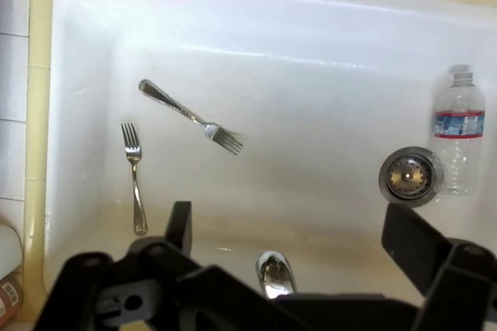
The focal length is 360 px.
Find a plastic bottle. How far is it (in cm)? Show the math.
Position in the image: (460, 105)
Opposite edges: (452, 193), (464, 65)
Apparent span = √((464 − 452)² + (193 − 65)²) = 129 px
Actual span ≈ 21.3 cm
Distance = focal length × actual span ÷ apparent span = 360 × 21.3 ÷ 129 = 59.4 cm
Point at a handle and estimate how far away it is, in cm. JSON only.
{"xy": [140, 224], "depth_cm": 67.9}
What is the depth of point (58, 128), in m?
0.51
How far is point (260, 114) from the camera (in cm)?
63.6
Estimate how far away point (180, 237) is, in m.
0.13
